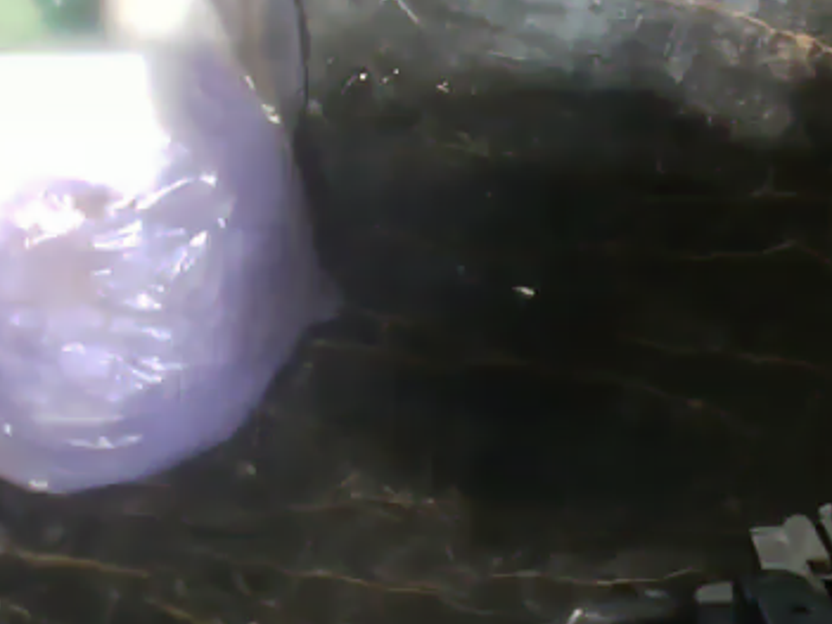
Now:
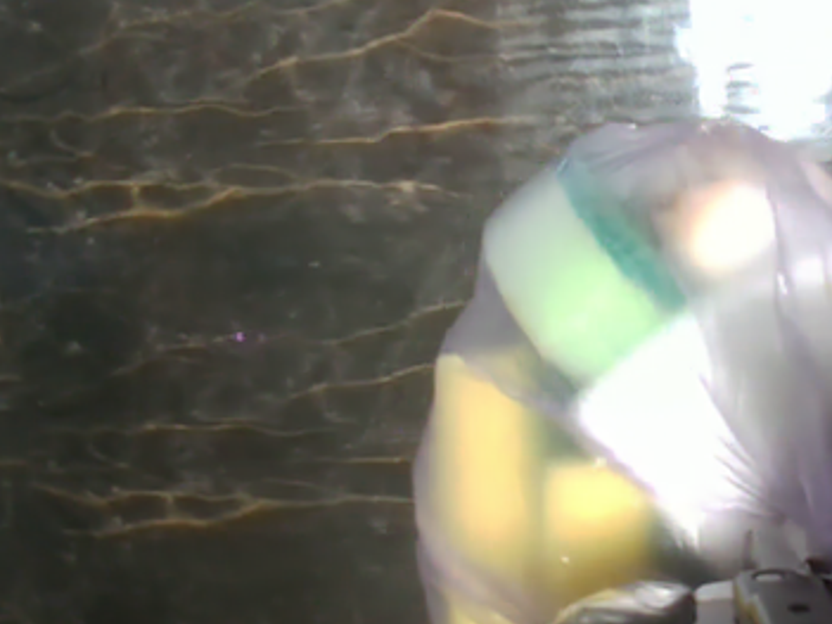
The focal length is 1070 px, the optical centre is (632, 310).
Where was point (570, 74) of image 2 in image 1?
out of view
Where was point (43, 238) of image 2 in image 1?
out of view
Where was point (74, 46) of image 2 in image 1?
out of view
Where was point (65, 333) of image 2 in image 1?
out of view
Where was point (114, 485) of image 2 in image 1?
out of view
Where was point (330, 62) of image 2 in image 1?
out of view
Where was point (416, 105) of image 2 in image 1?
out of view
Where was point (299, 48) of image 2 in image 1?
out of view
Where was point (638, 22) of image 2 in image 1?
out of view
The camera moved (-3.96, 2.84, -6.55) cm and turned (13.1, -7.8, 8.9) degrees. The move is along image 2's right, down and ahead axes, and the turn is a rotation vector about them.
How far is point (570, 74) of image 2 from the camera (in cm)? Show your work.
Same point in image 1: out of view, so can't triangulate
Depth by eye ~ 46.4 cm
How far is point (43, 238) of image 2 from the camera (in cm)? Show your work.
Same point in image 1: out of view, so can't triangulate
Depth by eye ~ 50.2 cm
